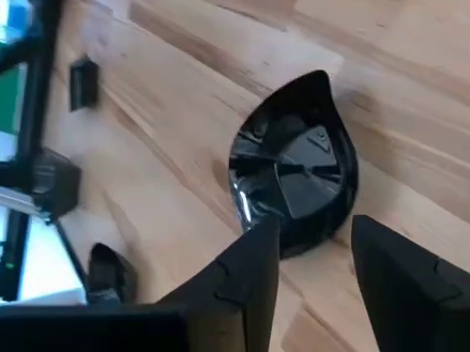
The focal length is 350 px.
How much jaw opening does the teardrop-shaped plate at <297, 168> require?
7.0 cm
